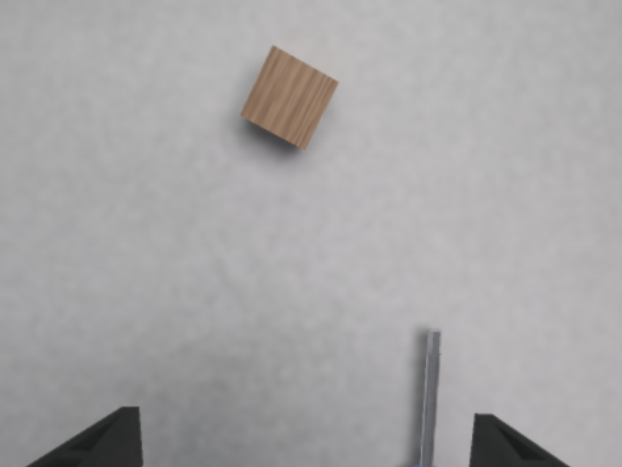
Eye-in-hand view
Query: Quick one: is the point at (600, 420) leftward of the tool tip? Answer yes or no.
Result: no
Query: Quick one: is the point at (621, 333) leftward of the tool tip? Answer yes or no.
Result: no
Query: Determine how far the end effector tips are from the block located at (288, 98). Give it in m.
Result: about 0.11 m
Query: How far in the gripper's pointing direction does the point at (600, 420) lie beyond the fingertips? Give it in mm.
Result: about 118 mm
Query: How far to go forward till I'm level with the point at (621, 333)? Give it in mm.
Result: about 117 mm
